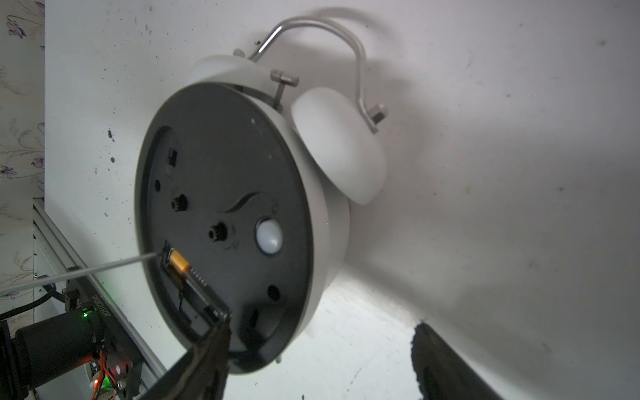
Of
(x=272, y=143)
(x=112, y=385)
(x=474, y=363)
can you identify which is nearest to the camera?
(x=272, y=143)

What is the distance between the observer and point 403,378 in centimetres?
11.9

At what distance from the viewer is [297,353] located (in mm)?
150

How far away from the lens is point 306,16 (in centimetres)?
13.1

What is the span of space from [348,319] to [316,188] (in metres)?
0.083

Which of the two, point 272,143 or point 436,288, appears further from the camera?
point 436,288

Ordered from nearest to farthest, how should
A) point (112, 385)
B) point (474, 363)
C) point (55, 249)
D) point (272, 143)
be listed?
point (272, 143) → point (474, 363) → point (112, 385) → point (55, 249)

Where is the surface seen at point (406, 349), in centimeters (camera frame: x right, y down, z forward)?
(4.3, 6.9, 11.7)

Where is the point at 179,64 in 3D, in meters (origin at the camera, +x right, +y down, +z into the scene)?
(-0.114, -0.102, 0.190)

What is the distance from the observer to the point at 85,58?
27.9cm

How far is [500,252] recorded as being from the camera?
0.318 ft

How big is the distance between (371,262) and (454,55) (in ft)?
0.309

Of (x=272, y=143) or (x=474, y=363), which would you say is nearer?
(x=272, y=143)

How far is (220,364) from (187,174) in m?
0.075

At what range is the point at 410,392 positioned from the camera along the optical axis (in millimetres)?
118

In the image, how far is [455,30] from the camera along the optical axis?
0.325 ft

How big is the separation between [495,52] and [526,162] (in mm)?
41

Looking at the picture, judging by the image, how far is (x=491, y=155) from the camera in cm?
9.6

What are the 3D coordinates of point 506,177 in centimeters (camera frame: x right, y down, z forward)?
(7.3, -0.8, 9.5)

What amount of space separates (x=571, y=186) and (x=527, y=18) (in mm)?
59

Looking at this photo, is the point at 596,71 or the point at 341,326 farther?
the point at 341,326

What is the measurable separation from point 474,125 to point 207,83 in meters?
0.110

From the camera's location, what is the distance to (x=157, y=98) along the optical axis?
0.684 ft
